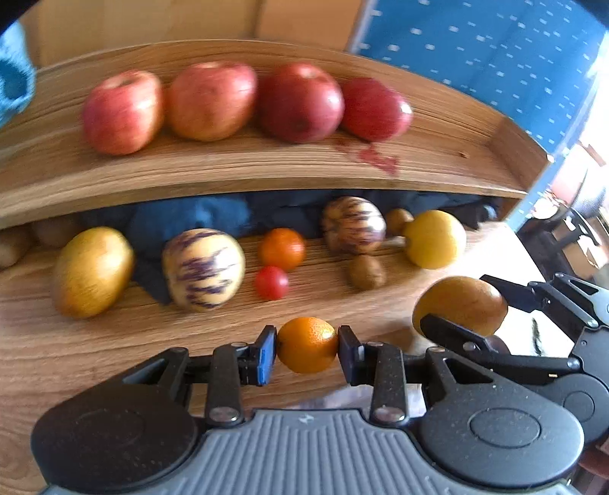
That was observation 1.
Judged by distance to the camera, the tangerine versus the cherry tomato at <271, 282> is closer.
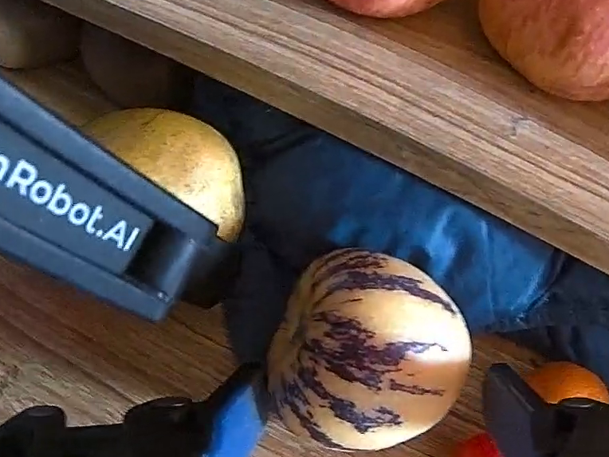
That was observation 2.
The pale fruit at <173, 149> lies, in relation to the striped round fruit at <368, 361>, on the left side of it in the image.
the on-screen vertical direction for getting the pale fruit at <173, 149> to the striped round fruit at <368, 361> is down
